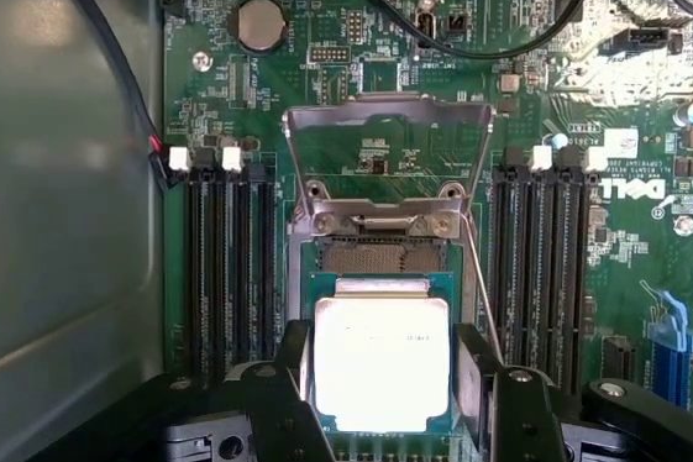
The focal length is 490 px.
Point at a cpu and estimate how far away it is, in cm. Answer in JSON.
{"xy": [383, 351], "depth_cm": 13.9}
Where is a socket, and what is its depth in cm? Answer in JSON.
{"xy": [377, 258], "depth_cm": 19.4}
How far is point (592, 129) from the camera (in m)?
0.194
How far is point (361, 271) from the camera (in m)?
0.195
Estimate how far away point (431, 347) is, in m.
0.139
